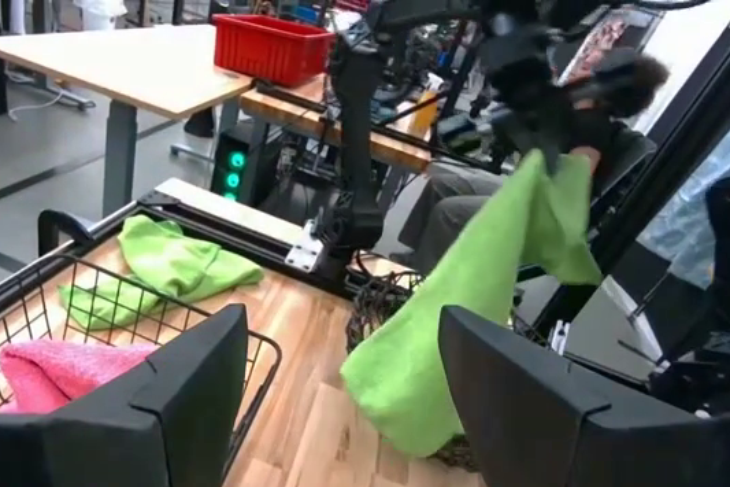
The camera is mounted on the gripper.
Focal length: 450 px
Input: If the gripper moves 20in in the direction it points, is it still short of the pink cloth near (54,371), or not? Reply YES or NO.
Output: NO
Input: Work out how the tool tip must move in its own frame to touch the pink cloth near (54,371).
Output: left by 9.7in / down by 7.4in / forward by 9.7in
